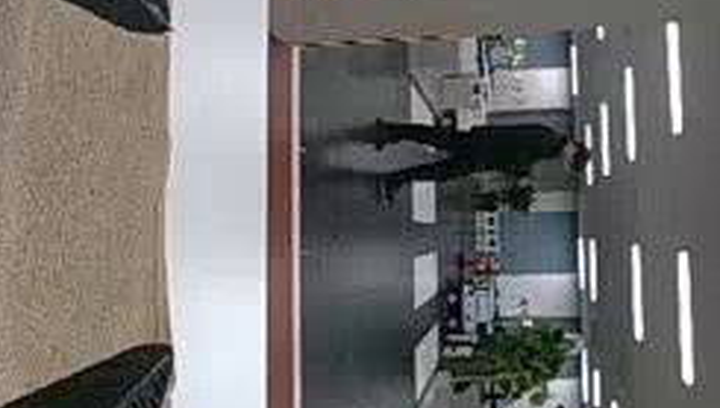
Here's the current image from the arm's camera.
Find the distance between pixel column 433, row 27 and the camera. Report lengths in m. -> Roughly 2.74 m.
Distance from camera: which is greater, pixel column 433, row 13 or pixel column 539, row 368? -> Pixel column 539, row 368.
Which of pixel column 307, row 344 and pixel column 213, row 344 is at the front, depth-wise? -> Pixel column 213, row 344.
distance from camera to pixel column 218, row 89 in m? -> Roughly 0.53 m.
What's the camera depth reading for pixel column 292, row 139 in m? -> Roughly 3.11 m.
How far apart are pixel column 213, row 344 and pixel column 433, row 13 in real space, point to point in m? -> Roughly 2.28 m.
